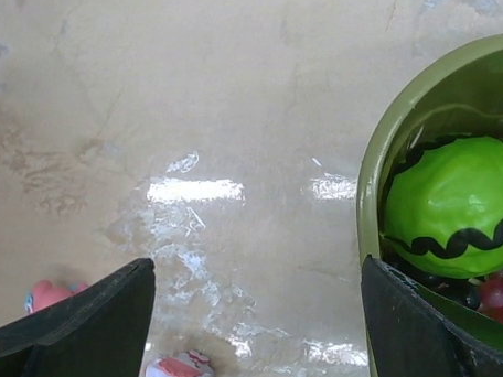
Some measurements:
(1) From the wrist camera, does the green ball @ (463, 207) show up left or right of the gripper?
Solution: Easy: right.
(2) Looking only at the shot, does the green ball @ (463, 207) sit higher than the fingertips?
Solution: Yes.
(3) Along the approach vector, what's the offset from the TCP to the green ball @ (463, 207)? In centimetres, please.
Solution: About 5.7 cm, forward only.
